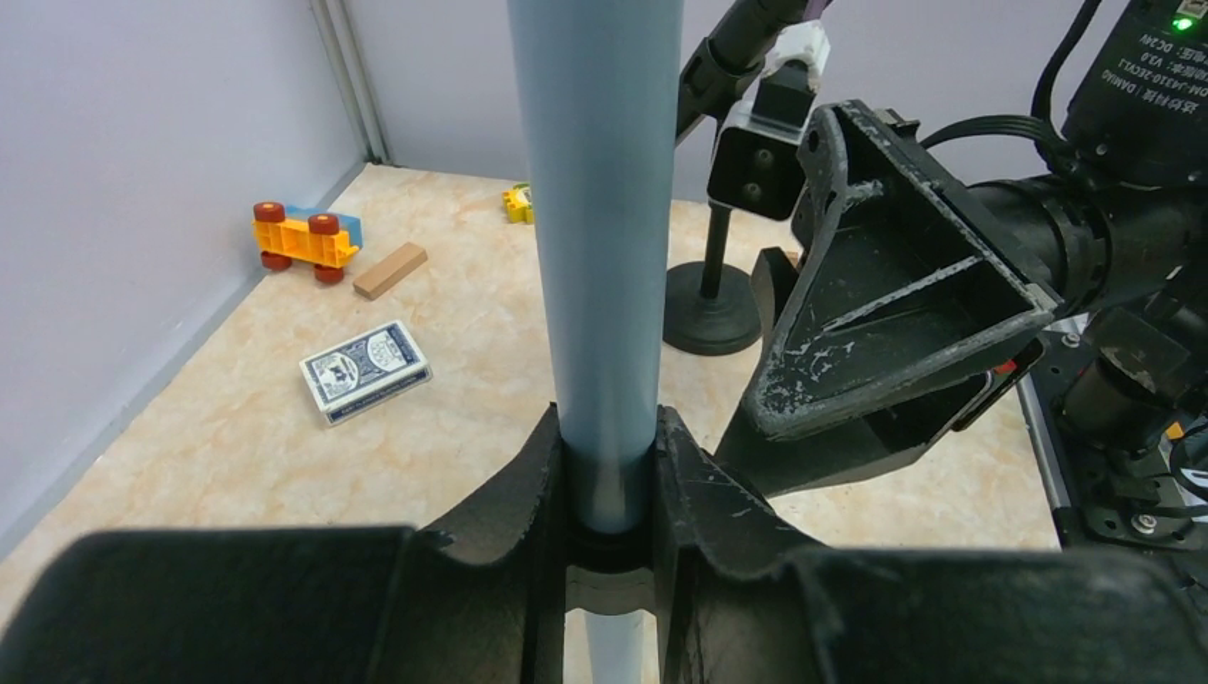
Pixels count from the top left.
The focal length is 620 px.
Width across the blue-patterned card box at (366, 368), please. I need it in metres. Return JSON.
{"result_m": 0.090}
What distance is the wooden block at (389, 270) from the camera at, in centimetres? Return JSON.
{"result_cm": 60.4}
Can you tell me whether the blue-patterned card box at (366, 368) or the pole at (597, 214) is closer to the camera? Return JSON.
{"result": "pole"}
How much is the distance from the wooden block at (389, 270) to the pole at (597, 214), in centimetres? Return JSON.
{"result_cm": 57.3}
